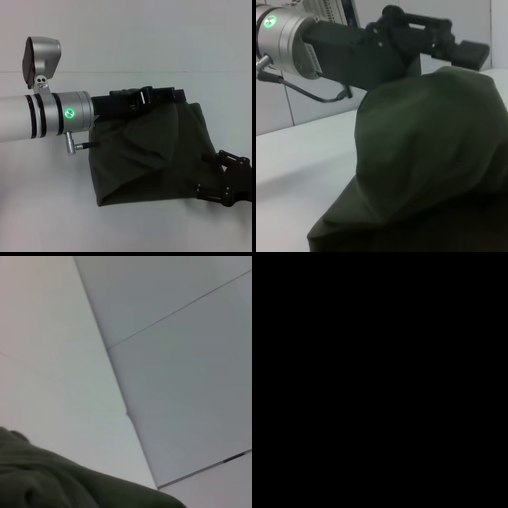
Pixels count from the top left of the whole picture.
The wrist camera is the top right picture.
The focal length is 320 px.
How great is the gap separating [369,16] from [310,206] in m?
0.63

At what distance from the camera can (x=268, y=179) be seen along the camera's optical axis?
52.7 cm

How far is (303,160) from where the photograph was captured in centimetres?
58.7

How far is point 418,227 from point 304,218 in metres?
0.15

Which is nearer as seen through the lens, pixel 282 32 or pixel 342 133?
pixel 282 32

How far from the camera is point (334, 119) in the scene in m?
0.83

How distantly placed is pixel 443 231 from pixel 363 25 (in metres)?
0.70

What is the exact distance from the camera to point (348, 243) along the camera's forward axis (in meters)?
0.33

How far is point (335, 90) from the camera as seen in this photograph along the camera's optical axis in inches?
34.51

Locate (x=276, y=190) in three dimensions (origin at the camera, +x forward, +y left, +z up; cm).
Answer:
(48.5, 15.9, -9.8)

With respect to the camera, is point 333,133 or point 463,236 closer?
point 463,236

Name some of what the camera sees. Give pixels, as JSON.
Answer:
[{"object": "green shirt", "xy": [436, 152]}]

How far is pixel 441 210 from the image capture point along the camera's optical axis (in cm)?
35.8

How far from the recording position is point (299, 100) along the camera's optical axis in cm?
82.5

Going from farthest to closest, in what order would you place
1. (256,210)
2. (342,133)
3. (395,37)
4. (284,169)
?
1. (342,133)
2. (284,169)
3. (256,210)
4. (395,37)

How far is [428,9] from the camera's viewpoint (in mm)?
1000

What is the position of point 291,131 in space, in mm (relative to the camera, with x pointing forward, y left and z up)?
(781, 222, -14)

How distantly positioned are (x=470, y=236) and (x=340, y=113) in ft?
2.08
